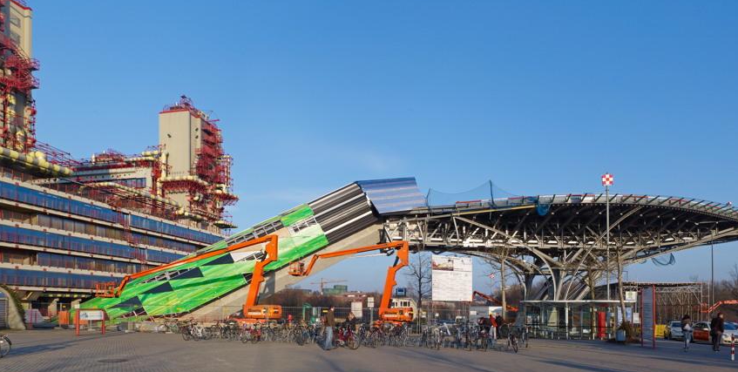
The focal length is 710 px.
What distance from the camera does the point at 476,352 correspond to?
29.9 metres

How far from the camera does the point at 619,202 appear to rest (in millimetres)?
53620

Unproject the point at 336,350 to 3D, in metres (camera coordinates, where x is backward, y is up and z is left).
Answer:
(-29.44, -6.78, 1.31)

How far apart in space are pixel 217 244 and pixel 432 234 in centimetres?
1699

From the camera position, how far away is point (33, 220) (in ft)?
215

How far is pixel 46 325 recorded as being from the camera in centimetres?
5529

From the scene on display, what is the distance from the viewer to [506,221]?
59.8m

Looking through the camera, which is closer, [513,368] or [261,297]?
[513,368]

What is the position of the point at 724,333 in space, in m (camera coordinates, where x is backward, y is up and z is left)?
(-40.99, -8.64, -20.85)

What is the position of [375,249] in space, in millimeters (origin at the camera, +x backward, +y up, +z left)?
(-47785, -4258, -483)

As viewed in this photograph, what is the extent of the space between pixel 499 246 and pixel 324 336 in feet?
106

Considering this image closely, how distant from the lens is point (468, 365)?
22.2 meters

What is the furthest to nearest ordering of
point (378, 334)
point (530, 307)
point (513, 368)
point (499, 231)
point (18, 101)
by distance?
point (18, 101) → point (499, 231) → point (530, 307) → point (378, 334) → point (513, 368)

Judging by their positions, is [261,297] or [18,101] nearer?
[261,297]

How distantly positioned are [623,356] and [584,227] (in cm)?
3572

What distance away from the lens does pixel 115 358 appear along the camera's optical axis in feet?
77.3

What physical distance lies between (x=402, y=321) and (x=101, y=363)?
18.2m

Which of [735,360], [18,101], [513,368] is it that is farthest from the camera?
[18,101]

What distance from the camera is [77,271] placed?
230 ft

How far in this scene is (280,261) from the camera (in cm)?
5032

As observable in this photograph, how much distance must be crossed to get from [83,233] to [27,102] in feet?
47.2

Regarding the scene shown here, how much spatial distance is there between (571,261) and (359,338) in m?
34.4

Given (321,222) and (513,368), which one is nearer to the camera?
(513,368)
